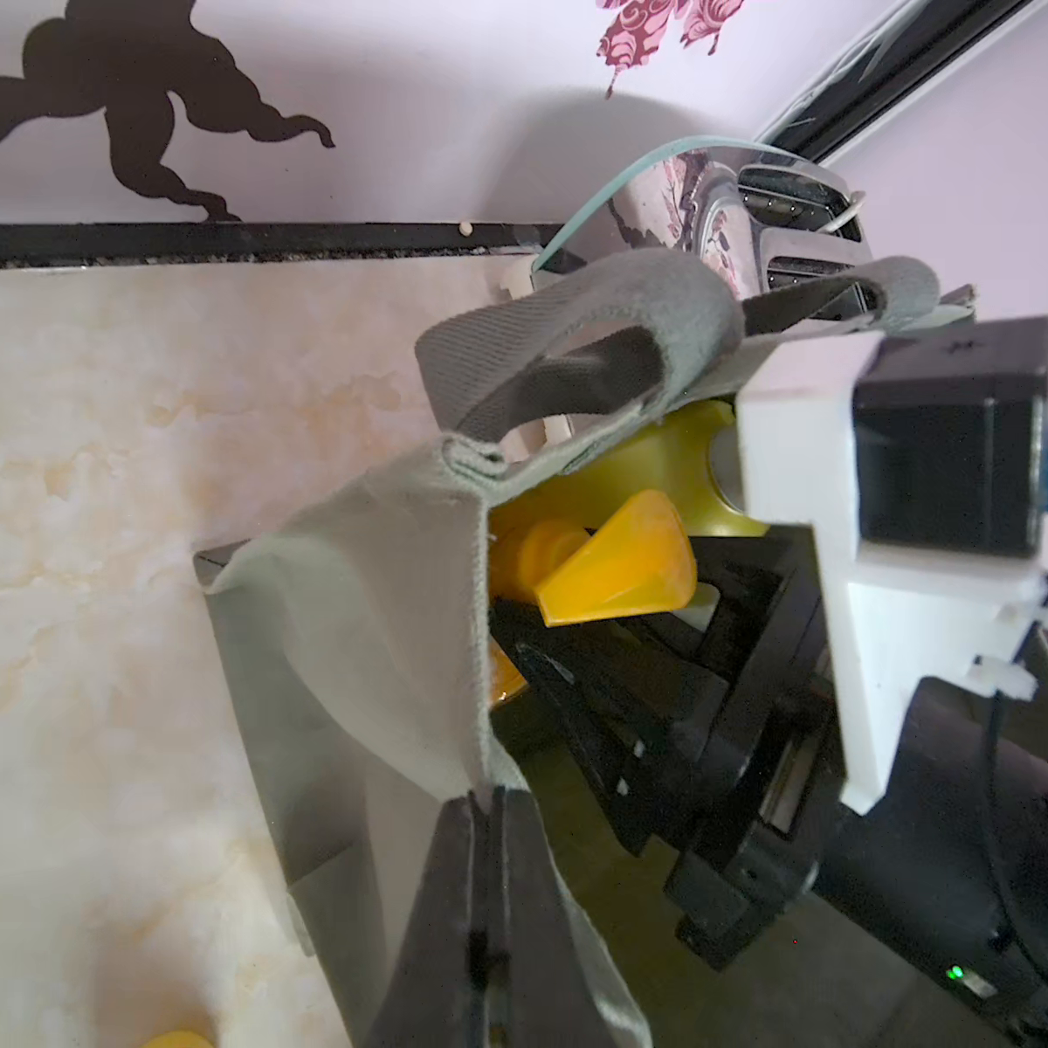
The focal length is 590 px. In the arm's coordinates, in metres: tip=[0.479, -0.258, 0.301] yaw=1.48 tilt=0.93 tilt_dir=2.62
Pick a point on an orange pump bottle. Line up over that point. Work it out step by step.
Orange pump bottle: pixel (612, 567)
Going straight down, the gripper lands at: (235, 760)
Offset right in the picture ≈ 0.060 m
Offset up in the picture ≈ 0.055 m
Picture right, in the arm's axes = (cos(yaw), sin(yaw)) = (cos(1.48), sin(1.48)) = (0.091, 0.996)
Picture up, in the arm's axes = (-sin(yaw), cos(yaw)) = (-0.996, 0.091)
Move = offset right × picture right + offset up × picture up = 0.060 × (0.091, 0.996) + 0.055 × (-0.996, 0.091) = (-0.049, 0.065) m
Target = tip + move = (0.479, -0.258) + (-0.049, 0.065) = (0.430, -0.193) m
Length of the move = √((-0.049)² + 0.065²) = 0.081 m
Lined up before moving (within 0.02 m)? 0.081 ≥ 0.02, so no
